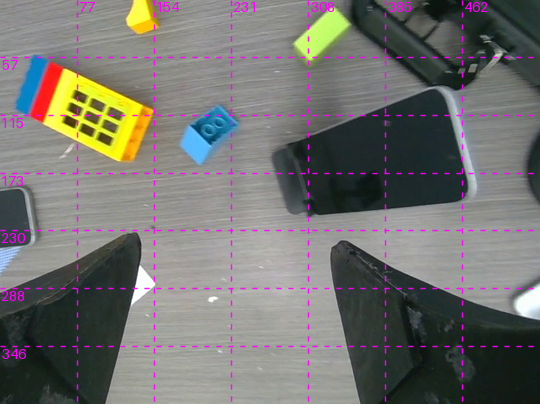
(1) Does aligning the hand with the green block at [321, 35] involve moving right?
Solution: Yes.
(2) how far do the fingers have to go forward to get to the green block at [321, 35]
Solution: Roughly 10.4 in ahead of the tips.
